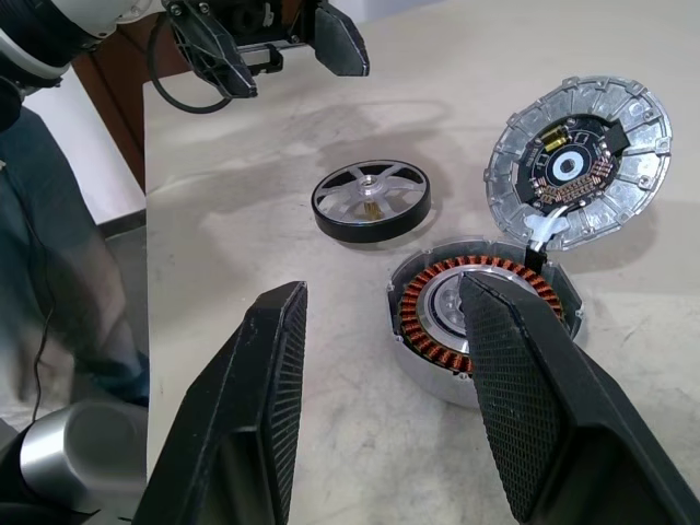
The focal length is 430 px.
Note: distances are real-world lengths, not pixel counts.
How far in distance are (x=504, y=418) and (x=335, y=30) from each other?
0.205 meters

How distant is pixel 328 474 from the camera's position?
0.612 feet

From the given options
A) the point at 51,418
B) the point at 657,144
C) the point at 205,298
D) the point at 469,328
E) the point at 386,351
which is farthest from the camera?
the point at 51,418

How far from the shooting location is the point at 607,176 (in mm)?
203

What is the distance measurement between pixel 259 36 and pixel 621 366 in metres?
0.252

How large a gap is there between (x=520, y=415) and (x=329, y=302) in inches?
7.64

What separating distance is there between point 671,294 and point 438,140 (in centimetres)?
21.7

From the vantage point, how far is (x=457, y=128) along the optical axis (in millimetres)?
387

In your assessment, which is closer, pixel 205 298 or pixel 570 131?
pixel 570 131

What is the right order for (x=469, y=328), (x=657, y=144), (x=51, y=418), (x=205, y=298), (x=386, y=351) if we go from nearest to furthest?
(x=469, y=328), (x=657, y=144), (x=386, y=351), (x=205, y=298), (x=51, y=418)

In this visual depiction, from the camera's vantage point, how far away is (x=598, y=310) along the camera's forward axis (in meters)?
0.219

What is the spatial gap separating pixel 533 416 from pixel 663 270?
0.707ft

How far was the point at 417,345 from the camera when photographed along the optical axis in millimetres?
202

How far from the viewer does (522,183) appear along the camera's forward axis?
0.782ft

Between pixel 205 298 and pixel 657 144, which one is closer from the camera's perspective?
pixel 657 144

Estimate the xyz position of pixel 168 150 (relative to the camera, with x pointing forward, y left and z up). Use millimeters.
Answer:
(471, 196, 119)

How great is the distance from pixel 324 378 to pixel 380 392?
0.030 metres

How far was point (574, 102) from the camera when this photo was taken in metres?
0.220

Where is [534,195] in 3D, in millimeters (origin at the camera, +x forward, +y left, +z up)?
(230, -100, 34)

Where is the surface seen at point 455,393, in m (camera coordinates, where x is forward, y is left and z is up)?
(0.188, -0.047, -0.059)

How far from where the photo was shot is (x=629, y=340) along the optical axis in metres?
0.203

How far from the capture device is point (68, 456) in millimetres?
327

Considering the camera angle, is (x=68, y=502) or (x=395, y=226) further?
(x=68, y=502)
